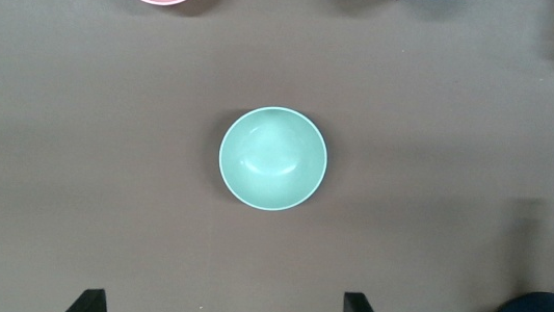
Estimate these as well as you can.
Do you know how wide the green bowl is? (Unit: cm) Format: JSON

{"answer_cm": 14.0}

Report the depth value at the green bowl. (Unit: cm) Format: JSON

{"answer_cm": 55.1}

